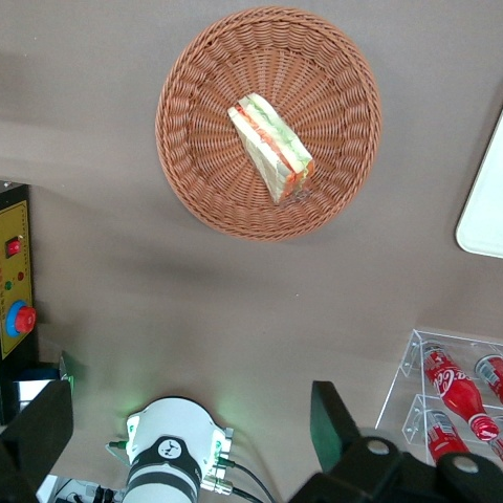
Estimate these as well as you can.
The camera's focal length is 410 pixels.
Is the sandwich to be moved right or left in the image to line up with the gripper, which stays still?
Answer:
left
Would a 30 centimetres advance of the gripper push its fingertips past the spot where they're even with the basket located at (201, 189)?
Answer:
no
